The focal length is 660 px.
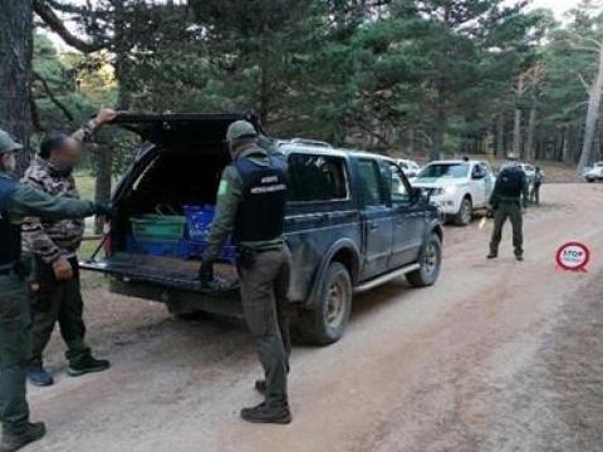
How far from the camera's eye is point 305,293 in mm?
6066

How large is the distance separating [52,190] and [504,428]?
12.2 feet

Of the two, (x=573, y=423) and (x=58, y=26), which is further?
(x=58, y=26)

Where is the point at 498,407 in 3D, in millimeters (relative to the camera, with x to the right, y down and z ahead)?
(1456, 1345, 4942)

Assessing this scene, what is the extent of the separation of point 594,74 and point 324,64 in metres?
49.5

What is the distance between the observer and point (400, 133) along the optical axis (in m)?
33.5

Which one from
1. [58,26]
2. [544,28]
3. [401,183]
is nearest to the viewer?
[401,183]

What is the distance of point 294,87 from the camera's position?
15.8 metres

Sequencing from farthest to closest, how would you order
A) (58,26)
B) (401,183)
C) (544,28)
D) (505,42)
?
(544,28)
(505,42)
(58,26)
(401,183)

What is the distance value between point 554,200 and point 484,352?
78.2ft

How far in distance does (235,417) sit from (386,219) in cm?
358

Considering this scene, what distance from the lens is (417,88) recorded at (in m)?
22.0

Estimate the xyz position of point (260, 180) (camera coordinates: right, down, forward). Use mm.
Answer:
(-280, -314, 4525)

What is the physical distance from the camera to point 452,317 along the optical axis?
7.70m

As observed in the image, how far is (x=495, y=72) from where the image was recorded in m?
30.2

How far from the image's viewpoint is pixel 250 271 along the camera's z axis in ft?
15.1

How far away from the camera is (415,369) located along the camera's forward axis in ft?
18.9

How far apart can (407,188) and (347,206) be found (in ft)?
6.13

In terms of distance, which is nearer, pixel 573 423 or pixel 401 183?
pixel 573 423

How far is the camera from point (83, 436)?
4.35m

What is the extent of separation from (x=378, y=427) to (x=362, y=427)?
11cm

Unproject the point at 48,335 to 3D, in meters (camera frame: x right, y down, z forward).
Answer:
(-2.04, 0.89, 5.28)

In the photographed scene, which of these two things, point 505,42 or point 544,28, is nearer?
point 505,42
